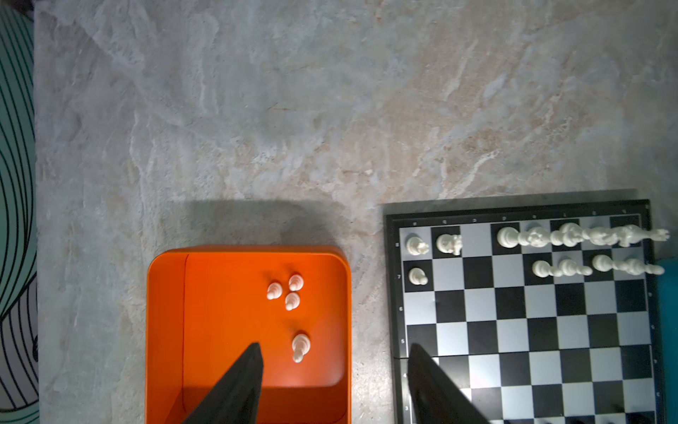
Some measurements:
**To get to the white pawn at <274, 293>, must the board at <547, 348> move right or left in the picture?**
left

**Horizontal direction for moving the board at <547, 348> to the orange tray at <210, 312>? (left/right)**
left

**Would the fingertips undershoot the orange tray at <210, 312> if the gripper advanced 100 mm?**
Yes

